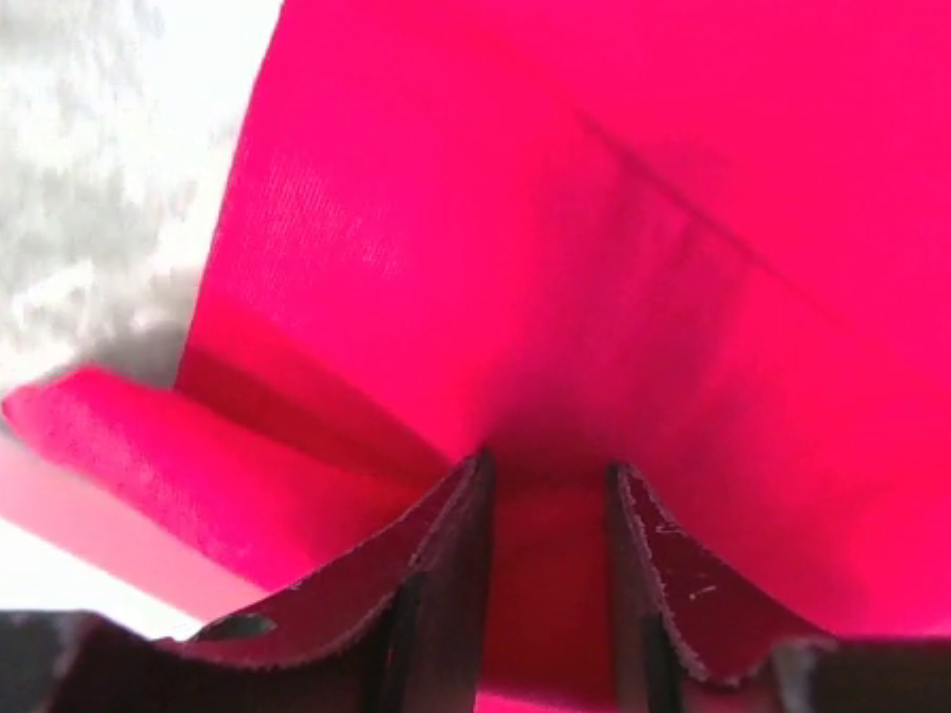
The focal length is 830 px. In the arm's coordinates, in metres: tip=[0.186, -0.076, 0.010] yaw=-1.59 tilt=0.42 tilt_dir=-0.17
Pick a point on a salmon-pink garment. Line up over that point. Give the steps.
Salmon-pink garment: at (818, 192)
Spot straight below the gripper: (547, 464)
Error right in the picture ~ 0.044 m
Error up in the picture ~ 0.050 m
Picture right, in the arm's axes = (cos(yaw), sin(yaw)) = (cos(-1.59), sin(-1.59)) = (-0.019, -1.000)
Picture up, in the arm's axes = (-sin(yaw), cos(yaw)) = (1.000, -0.019)
Move = error right * picture right + error up * picture up = 0.044 * (-0.019, -1.000) + 0.050 * (1.000, -0.019) = (0.049, -0.045) m
Target = tip + move = (0.186, -0.076) + (0.049, -0.045) = (0.235, -0.121) m
Length of the move = sqrt(0.049**2 + (-0.045)**2) = 0.067 m
Lined up before the move (within 0.02 m)? 0.067 >= 0.02, so no
